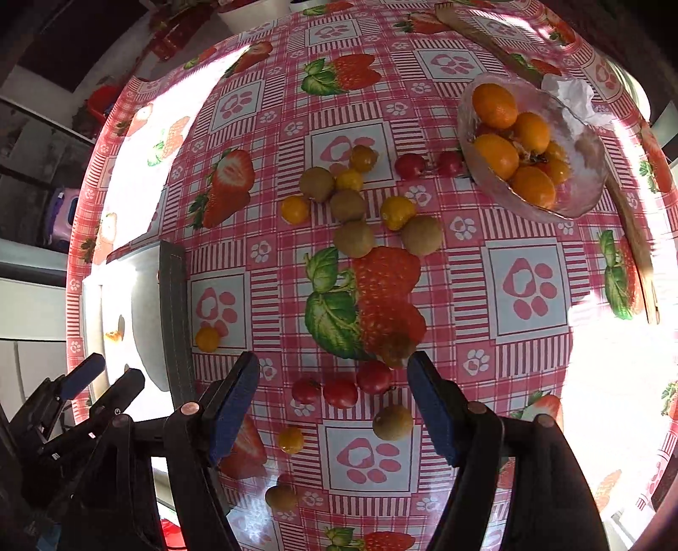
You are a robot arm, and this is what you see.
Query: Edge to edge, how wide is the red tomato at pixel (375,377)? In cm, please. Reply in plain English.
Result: A gripper closing on the red tomato at pixel (375,377) needs an opening of about 2 cm.
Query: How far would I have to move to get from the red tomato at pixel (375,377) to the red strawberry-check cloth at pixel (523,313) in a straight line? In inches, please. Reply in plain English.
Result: The straight-line distance between the red tomato at pixel (375,377) and the red strawberry-check cloth at pixel (523,313) is 5 in.
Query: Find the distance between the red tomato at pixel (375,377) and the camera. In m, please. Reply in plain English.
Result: The camera is separated from the red tomato at pixel (375,377) by 0.15 m.
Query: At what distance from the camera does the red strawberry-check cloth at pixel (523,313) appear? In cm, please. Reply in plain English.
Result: Seen from the camera, the red strawberry-check cloth at pixel (523,313) lies at a depth of 15 cm.
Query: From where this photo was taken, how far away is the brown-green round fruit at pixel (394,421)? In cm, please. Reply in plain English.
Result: The brown-green round fruit at pixel (394,421) is at a depth of 15 cm.
